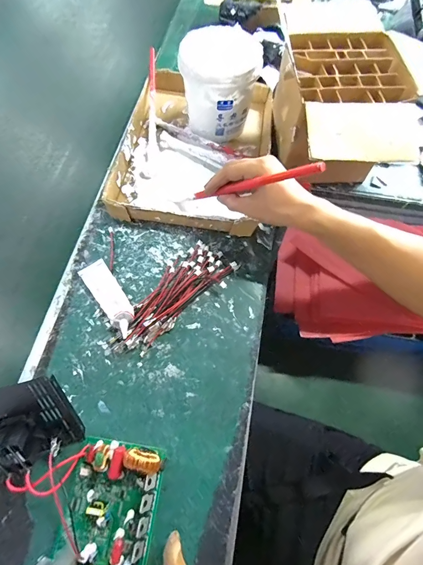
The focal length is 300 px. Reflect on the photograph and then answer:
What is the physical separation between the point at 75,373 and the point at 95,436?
0.262ft

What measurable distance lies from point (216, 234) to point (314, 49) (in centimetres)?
29.5

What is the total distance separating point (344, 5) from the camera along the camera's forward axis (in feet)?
1.634

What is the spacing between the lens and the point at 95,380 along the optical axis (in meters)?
0.377

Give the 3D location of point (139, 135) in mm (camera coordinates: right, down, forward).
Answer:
(-126, -259, 533)

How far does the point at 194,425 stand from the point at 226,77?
466mm

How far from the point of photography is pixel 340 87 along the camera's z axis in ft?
1.258

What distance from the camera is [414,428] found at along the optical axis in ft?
3.293

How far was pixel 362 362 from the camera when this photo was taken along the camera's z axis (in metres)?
1.056

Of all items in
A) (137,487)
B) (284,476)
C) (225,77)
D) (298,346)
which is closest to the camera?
(137,487)

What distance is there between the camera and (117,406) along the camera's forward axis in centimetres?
36.5

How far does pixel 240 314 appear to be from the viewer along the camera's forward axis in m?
0.413

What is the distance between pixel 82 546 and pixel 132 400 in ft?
0.463

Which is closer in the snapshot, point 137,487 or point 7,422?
point 7,422

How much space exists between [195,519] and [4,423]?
22.1cm

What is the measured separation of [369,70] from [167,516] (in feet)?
1.994

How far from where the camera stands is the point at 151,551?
308 mm

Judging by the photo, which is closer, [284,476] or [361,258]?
[361,258]

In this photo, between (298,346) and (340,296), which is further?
(298,346)

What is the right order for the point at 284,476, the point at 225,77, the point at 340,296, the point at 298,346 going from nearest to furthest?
the point at 225,77 → the point at 284,476 → the point at 340,296 → the point at 298,346

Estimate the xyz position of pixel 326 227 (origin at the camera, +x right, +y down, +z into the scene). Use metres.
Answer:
(0.130, -0.062, 0.344)

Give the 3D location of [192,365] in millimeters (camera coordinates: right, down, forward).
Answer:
(-24, 105, 383)

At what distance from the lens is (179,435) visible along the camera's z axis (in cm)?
35.4
